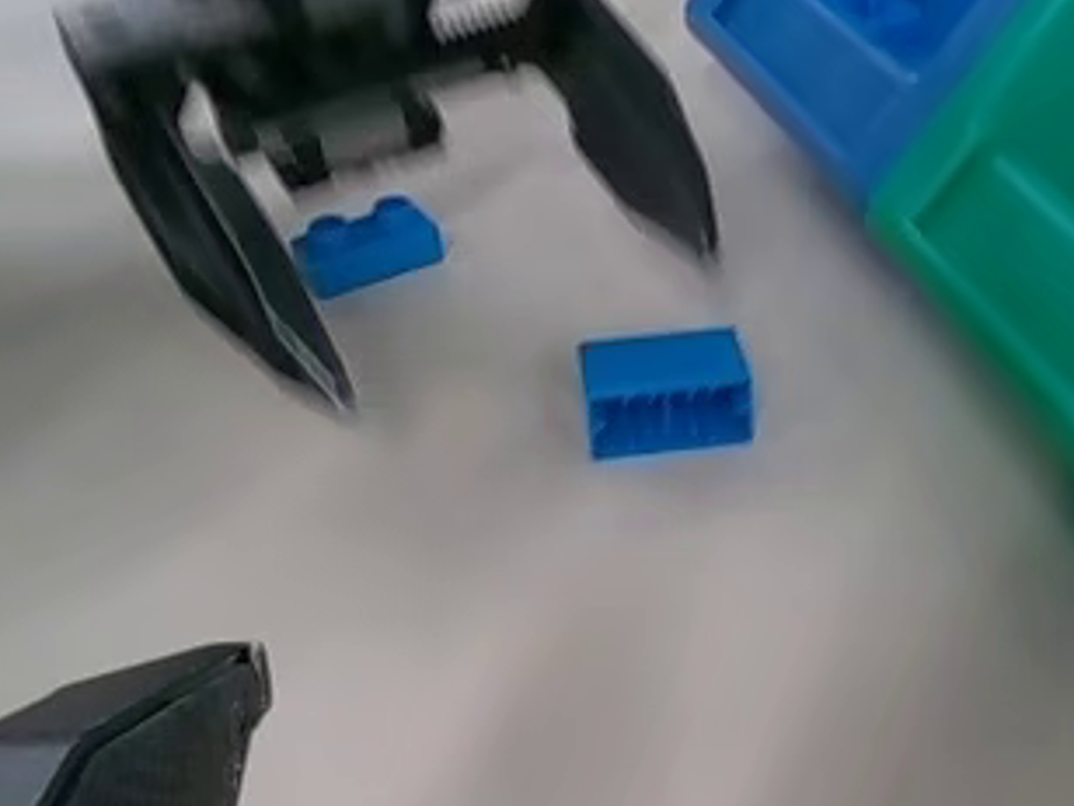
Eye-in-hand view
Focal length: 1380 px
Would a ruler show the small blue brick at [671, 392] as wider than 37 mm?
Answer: No
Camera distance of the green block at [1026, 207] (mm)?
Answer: Approx. 239 mm
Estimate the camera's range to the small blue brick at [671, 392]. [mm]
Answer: Approx. 256 mm
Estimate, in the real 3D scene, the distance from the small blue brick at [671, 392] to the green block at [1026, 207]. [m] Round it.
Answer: Approx. 0.07 m
